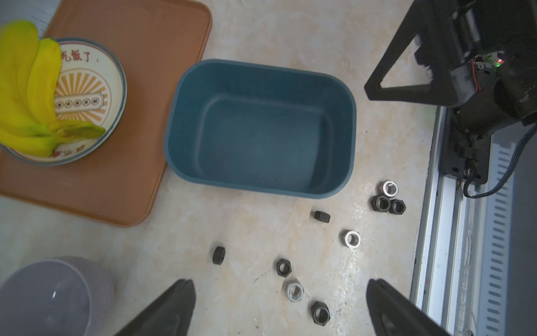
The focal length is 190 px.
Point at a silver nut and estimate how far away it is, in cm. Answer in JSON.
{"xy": [295, 291], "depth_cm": 27.0}
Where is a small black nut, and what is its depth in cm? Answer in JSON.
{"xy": [381, 203], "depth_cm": 29.3}
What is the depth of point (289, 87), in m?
0.300
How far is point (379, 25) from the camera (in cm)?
35.3
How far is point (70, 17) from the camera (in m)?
0.334
